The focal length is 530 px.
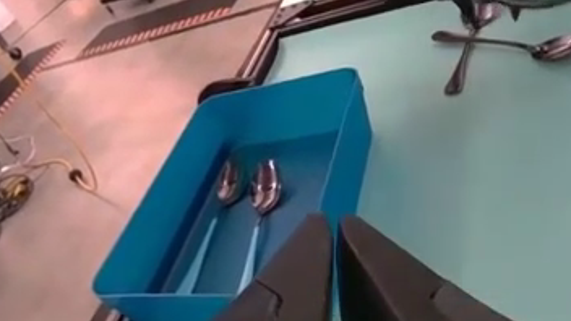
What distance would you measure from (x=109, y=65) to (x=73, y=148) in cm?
94.9

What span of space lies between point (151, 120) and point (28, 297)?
1.065 metres

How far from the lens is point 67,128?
314.2 centimetres

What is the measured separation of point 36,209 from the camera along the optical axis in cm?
257.2

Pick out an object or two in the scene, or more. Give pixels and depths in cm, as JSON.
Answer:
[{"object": "crossed spoons", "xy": [524, 46], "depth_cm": 51.3}]

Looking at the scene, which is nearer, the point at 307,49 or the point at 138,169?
the point at 307,49

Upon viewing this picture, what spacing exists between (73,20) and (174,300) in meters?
5.160

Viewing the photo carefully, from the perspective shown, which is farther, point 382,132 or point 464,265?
point 382,132

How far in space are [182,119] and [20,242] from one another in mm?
939

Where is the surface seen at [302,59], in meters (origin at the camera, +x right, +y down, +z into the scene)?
(0.022, -0.134, 0.689)

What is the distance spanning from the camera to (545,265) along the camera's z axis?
34.2 cm

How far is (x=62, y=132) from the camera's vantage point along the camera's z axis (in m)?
3.118

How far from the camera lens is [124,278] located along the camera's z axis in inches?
17.28

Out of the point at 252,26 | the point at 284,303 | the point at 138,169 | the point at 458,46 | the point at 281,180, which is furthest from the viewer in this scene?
the point at 252,26

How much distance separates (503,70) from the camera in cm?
50.5

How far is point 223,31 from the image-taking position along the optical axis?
3.251 meters

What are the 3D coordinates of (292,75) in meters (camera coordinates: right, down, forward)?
(0.009, -0.109, 0.669)

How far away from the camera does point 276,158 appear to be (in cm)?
55.1
